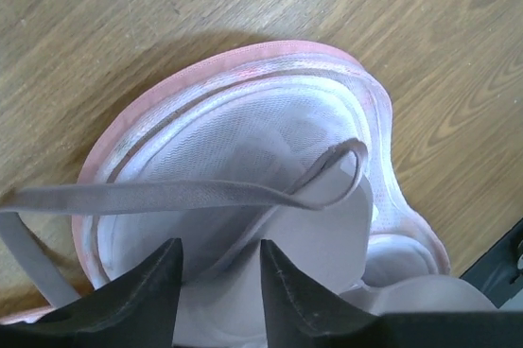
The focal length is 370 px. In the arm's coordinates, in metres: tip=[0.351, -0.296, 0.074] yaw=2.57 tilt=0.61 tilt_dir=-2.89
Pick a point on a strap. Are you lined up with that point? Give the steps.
Strap: pixel (169, 195)
Spot straight below the gripper: (202, 223)
Error right in the picture: about -0.016 m
Error up in the picture: about 0.019 m
Picture right, in the arm's axes = (cos(yaw), sin(yaw)) = (cos(2.57), sin(2.57)) = (-0.841, 0.541)
Picture up, in the arm's axes = (-sin(yaw), cos(yaw)) = (-0.541, -0.841)
Move = error right * picture right + error up * picture up = -0.016 * (-0.841, 0.541) + 0.019 * (-0.541, -0.841) = (0.003, -0.025) m
New position = tip + move = (0.351, -0.296) + (0.003, -0.025) = (0.354, -0.321) m
Distance to move = sqrt(0.003^2 + (-0.025)^2) = 0.025 m
Lined up (within 0.02 m)? 0.025 >= 0.02, so no
